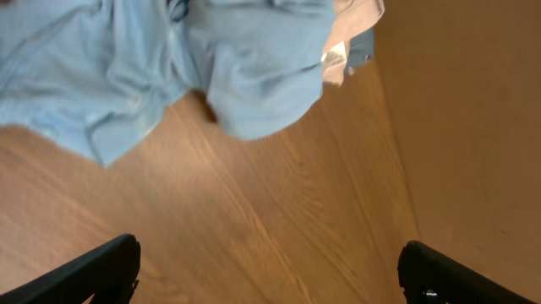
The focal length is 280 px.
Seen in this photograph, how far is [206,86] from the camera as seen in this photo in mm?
325

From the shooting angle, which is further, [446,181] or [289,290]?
[446,181]

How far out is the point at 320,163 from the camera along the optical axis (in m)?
0.523

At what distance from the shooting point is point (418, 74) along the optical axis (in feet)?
1.631

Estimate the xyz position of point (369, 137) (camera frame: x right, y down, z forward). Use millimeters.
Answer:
(212, -34, 591)

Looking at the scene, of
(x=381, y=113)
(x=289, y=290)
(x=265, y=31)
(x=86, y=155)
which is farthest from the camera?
(x=381, y=113)

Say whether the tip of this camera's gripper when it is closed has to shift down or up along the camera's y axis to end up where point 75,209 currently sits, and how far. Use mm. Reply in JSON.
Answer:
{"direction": "down", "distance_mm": 32}

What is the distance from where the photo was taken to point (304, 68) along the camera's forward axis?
1.012 feet

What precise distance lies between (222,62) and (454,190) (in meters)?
0.596

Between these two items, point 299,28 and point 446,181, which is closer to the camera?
point 299,28

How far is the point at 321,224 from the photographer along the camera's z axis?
0.560 m

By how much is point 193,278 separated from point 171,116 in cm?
24.7

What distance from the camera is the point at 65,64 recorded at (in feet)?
0.920

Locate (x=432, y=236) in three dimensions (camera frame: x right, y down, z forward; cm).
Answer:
(46.3, 23.9, 78.4)

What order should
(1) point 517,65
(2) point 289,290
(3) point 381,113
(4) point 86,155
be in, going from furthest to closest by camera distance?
(3) point 381,113 → (2) point 289,290 → (1) point 517,65 → (4) point 86,155

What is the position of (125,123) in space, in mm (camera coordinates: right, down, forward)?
(-172, -35, 321)

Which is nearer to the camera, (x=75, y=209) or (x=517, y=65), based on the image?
(x=75, y=209)

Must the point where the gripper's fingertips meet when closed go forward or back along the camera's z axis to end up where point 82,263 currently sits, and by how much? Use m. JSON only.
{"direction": "back", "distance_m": 0.026}

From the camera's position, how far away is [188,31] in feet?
0.999

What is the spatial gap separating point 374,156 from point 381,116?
0.292 ft

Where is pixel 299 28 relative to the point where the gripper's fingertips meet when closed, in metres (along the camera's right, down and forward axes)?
(0.030, -0.162, 0.186)

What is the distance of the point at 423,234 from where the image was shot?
2.659 feet

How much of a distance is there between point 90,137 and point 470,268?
946 mm

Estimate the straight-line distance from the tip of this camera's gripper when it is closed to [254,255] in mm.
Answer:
408

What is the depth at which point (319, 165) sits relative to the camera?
52.3 cm

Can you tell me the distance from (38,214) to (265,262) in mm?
338

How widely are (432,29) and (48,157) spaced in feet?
1.809
